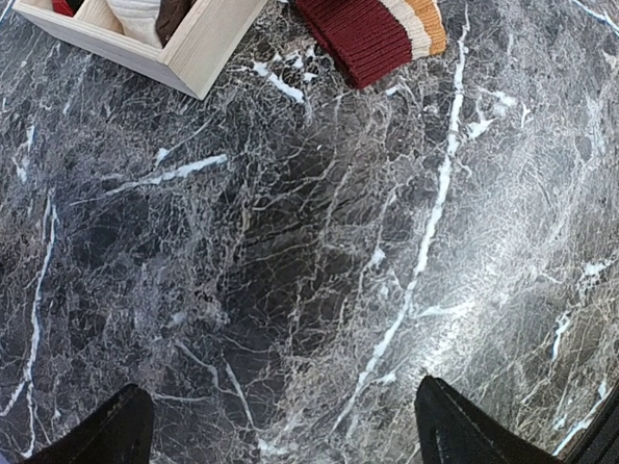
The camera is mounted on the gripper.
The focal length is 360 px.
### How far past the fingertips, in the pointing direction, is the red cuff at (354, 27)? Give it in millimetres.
Moving straight along its axis, the tool tip reaches the level of the red cuff at (354, 27) after 142 mm.

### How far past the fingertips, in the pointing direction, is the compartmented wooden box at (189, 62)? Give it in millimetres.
Moving straight along its axis, the tool tip reaches the level of the compartmented wooden box at (189, 62) after 123 mm.

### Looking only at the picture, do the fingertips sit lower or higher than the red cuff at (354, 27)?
The fingertips are lower in the picture.

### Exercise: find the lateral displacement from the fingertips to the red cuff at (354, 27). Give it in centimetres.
I need to move sideways to line up with the red cuff at (354, 27), and the move is 4.0 cm to the right.

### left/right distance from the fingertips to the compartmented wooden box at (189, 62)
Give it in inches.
Centering the tool tip on the compartmented wooden box at (189, 62) calls for a sideways translation of 1.9 in to the left.

